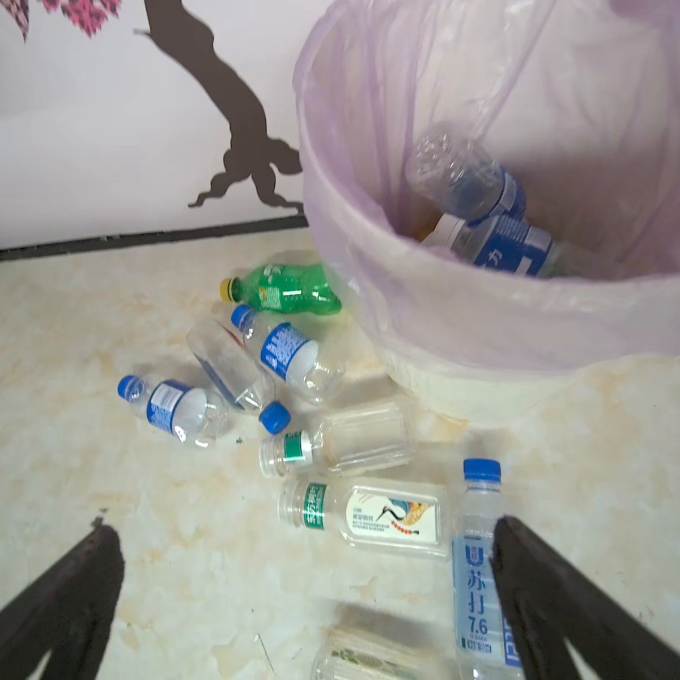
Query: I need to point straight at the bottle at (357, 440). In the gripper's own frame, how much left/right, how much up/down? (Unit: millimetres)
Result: In the gripper frame, pointing the fingers straight at the bottle at (357, 440) calls for a shift of 60 mm right and 207 mm down.
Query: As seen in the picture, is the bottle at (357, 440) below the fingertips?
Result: No.
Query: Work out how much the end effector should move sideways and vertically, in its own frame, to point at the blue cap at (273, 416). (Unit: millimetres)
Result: The sideways and vertical offset from the gripper's axis to the blue cap at (273, 416) is 31 mm left and 187 mm down.
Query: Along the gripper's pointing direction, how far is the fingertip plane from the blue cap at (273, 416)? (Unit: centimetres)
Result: Along the gripper's pointing direction, the blue cap at (273, 416) lies ahead of the fingertips by 26.9 cm.
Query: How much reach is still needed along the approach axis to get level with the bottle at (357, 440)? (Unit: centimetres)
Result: The forward distance from the fingertips along the tool axis to the bottle at (357, 440) is 25.5 cm.
